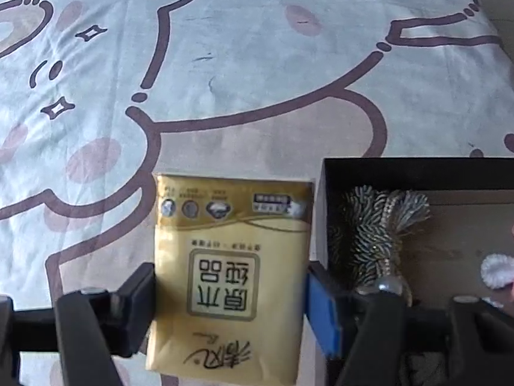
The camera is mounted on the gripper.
Comparing the cartoon-printed sheet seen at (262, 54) with the yellow tissue pack, the object at greater depth is the cartoon-printed sheet.
The yellow tissue pack has a width of 0.04 m.
